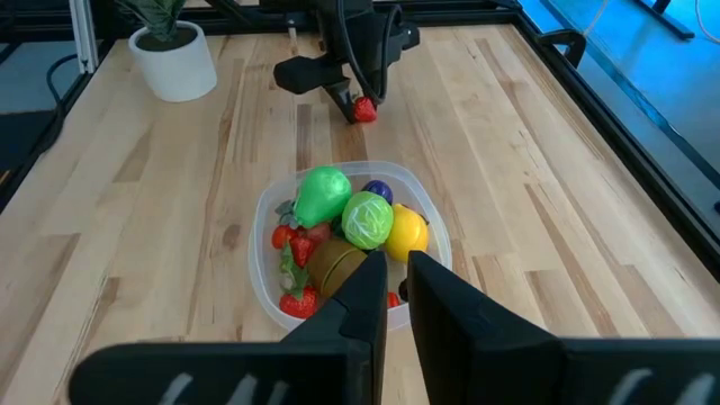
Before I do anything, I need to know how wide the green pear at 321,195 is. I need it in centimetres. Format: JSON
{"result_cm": 5.3}

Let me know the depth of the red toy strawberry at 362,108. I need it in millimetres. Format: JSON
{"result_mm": 496}

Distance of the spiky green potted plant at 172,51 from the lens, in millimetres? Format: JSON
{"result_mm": 499}

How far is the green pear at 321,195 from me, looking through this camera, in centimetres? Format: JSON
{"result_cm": 34.4}

